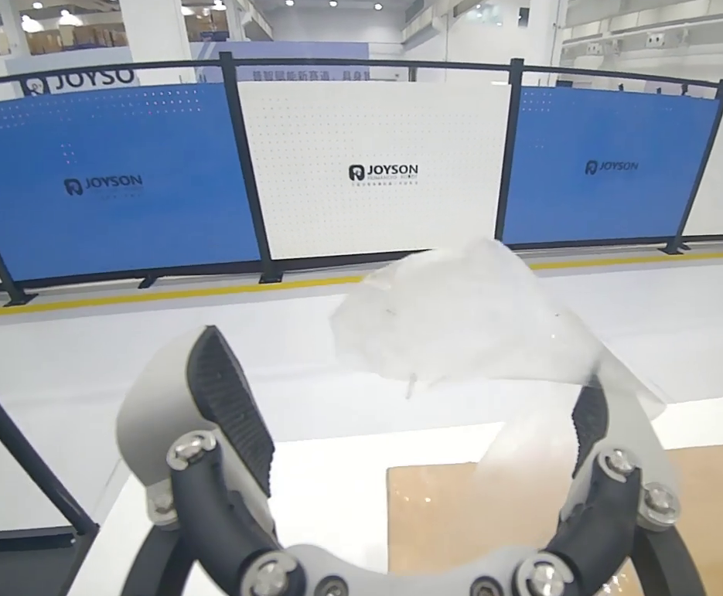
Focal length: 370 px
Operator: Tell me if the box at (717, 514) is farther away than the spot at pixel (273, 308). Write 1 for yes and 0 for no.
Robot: 0
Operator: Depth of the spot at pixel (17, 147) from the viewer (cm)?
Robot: 206.4 centimeters or so.
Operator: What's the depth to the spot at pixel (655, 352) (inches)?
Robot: Somewhere near 60.9 inches.
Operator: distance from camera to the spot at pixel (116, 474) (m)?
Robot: 1.220 meters from the camera.
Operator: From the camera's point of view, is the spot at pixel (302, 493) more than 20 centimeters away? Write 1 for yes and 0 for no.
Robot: 1
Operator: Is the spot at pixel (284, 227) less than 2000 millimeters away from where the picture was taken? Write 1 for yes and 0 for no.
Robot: 0
